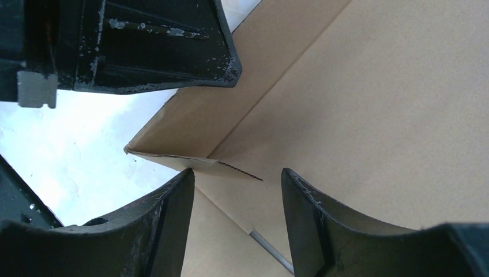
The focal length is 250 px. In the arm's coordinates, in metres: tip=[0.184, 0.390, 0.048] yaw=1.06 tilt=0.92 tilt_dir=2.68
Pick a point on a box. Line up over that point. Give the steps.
Box: pixel (355, 105)
Where the gripper would land: (241, 170)
Error right in the image ≈ 0.082 m
Error up in the image ≈ 0.047 m
Image right, in the arm's axes = (cos(yaw), sin(yaw)) = (cos(1.06), sin(1.06)) = (0.489, 0.872)
Image up, in the arm's axes = (-sin(yaw), cos(yaw)) = (-0.872, 0.489)
Move = error right × image right + error up × image up = 0.082 × (0.489, 0.872) + 0.047 × (-0.872, 0.489) = (-0.001, 0.094) m
New position = tip + move = (0.184, 0.390) + (-0.001, 0.094) = (0.183, 0.484) m
Distance to move = √((-0.001)² + 0.094²) = 0.094 m
Lined up to begin with (within 0.02 m)? 0.094 ≥ 0.02, so no
